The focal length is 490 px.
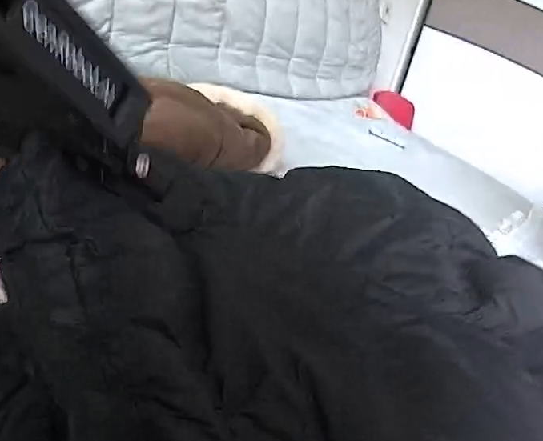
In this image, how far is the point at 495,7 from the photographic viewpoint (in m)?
1.952

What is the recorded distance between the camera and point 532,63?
6.241 ft

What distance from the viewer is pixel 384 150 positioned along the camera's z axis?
4.416 feet

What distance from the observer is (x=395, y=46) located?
84.52 inches

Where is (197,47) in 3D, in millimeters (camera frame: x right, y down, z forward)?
(-144, -379, 1010)

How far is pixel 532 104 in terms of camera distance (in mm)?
1928

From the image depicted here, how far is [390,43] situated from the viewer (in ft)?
6.965

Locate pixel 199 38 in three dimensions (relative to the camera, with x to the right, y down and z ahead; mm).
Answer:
(-140, -402, 1008)

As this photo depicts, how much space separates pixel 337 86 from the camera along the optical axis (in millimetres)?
1564

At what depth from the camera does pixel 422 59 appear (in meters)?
2.184

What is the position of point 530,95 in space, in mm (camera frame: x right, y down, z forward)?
(1127, -624, 1929)

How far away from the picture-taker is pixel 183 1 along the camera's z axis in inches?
37.24
